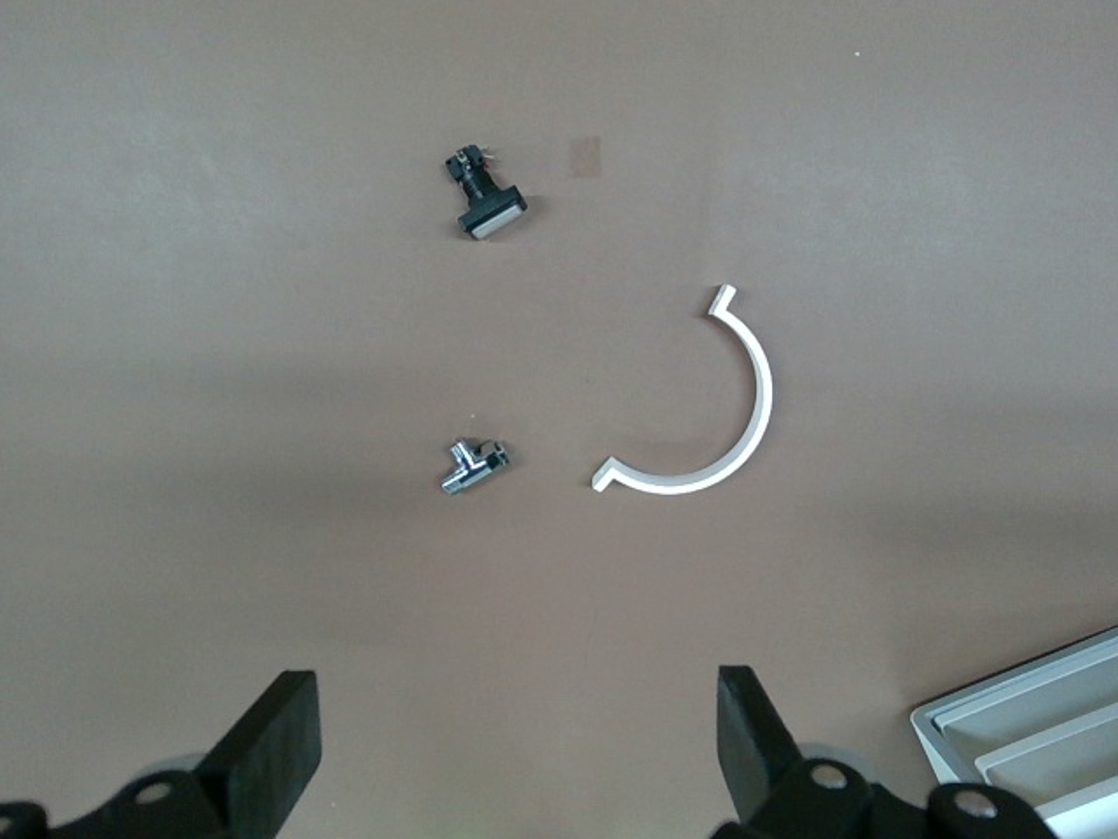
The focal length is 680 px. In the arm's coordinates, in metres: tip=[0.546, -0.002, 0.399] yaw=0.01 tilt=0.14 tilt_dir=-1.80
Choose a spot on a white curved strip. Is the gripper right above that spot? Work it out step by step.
White curved strip: at (661, 485)
Spot straight below the gripper: (568, 392)
Error right in the picture ~ 0.075 m
Error up in the picture ~ -0.077 m
Picture right, in the arm's axes = (cos(yaw), sin(yaw)) = (cos(0.01), sin(0.01)) = (1.000, 0.010)
Picture up, in the arm's axes = (-sin(yaw), cos(yaw)) = (-0.010, 1.000)
Move = error right * picture right + error up * picture up = 0.075 * (1.000, 0.010) + (-0.077) * (-0.010, 1.000) = (0.076, -0.076) m
New position = tip + move = (0.546, -0.002) + (0.076, -0.076) = (0.622, -0.078) m
Distance to move = sqrt(0.076**2 + (-0.076)**2) = 0.107 m
Lined up (within 0.02 m)? 0.107 >= 0.02, so no
